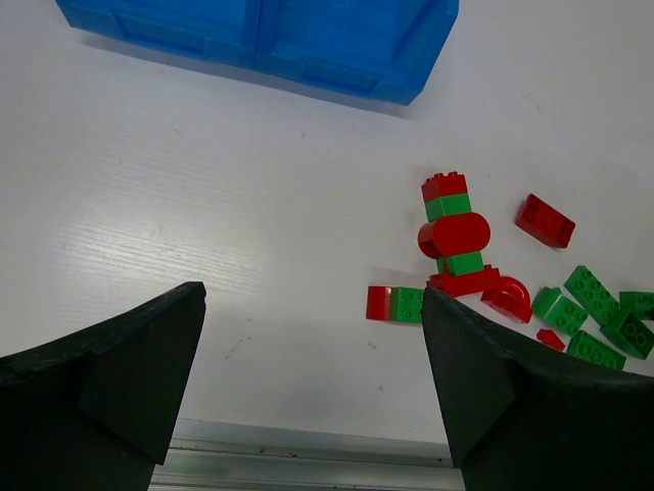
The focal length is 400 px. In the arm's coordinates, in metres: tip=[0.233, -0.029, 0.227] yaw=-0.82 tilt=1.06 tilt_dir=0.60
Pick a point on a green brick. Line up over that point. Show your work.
Green brick: pixel (582, 283)
Where the gripper would land: (258, 304)
Error right in the image ≈ 0.347 m
Error up in the image ≈ 0.024 m
Image right, in the arm's axes = (cos(yaw), sin(yaw)) = (cos(-0.82), sin(-0.82)) = (0.682, -0.731)
Image up, in the arm's axes = (-sin(yaw), cos(yaw)) = (0.731, 0.682)
Move = error right × image right + error up × image up = 0.347 × (0.682, -0.731) + 0.024 × (0.731, 0.682) = (0.254, -0.237) m
New position = tip + move = (0.233, -0.029) + (0.254, -0.237) = (0.487, -0.266) m
Distance to move = √(0.254² + (-0.237)²) = 0.347 m
Lined up before moving (within 0.02 m)? 0.347 ≥ 0.02, so no
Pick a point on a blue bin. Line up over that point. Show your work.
Blue bin: pixel (364, 48)
Where the gripper would land: (258, 304)
Error right in the image ≈ 0.098 m
Error up in the image ≈ 0.262 m
Image right, in the arm's axes = (cos(yaw), sin(yaw)) = (cos(-0.82), sin(-0.82)) = (0.682, -0.731)
Image up, in the arm's axes = (-sin(yaw), cos(yaw)) = (0.731, 0.682)
Move = error right × image right + error up × image up = 0.098 × (0.682, -0.731) + 0.262 × (0.731, 0.682) = (0.258, 0.107) m
New position = tip + move = (0.233, -0.029) + (0.258, 0.107) = (0.491, 0.078) m
Distance to move = √(0.258² + 0.107²) = 0.279 m
Lined up before moving (within 0.02 m)? 0.279 ≥ 0.02, so no
